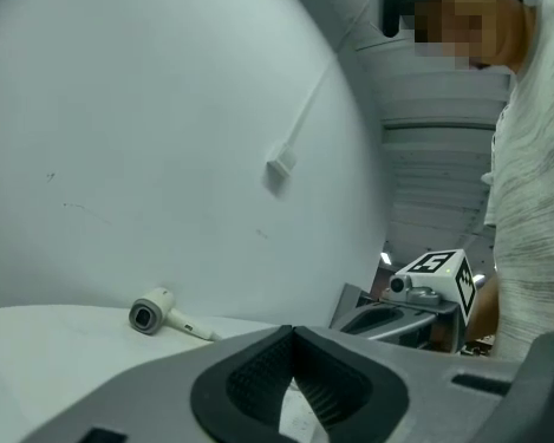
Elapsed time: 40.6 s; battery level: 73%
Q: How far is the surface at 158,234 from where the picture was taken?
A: 0.398 meters
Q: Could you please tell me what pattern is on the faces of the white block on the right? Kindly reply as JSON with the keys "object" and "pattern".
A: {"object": "white block", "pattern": "black-and-white square markers"}
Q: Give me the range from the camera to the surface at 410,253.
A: 3.540 meters
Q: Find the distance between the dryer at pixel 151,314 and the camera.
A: 0.286 meters
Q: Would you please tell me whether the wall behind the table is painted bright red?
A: No, the wall is white.
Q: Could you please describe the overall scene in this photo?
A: A dark-tipped gripper reaches over a white surface where a pale, hair-dryer-like object lies near a white wall. On the right, a person in a light grey top stands beside another grey device carrying a white block with black-and-white markers. A pale, ridged ceiling or wall is visible behind them.
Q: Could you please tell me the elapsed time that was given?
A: The elapsed time given is 40.6 s.
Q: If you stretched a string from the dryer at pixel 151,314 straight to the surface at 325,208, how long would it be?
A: 0.846 meters
